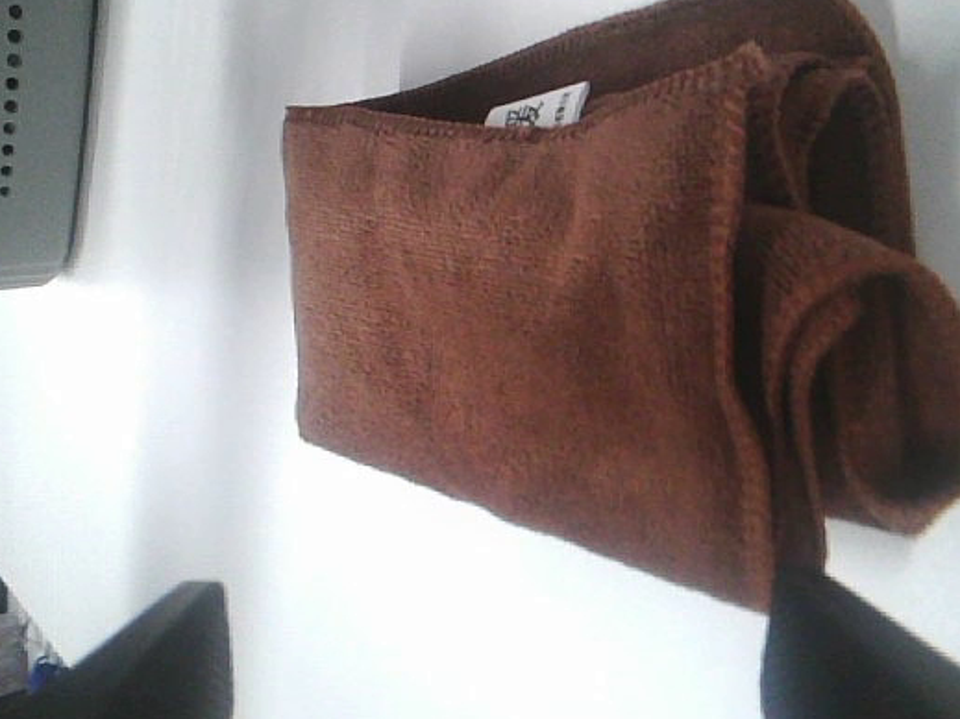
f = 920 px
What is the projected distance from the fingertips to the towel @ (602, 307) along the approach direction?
6.5 centimeters
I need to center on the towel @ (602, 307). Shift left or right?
Right
